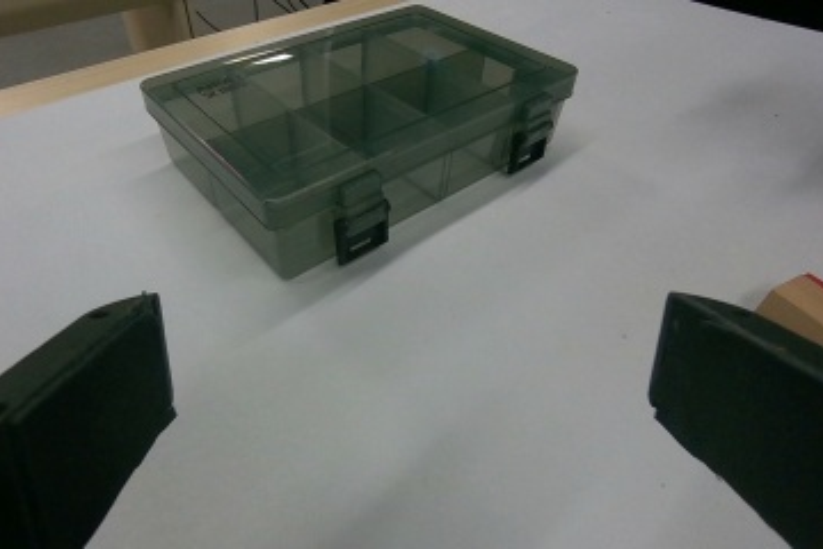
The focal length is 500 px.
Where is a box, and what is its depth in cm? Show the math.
Position in the image: (355, 131)
Edges: (197, 185), (573, 79)
Apparent size = √((573 − 197)² + (185 − 79)²) = 391 px
Real size ≈ 20.8 cm
Distance from the camera = focal length × real size / apparent size = 500 × 20.8 / 391 = 26.6 cm
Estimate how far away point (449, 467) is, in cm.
16.3
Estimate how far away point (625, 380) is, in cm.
18.8
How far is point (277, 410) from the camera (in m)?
0.177
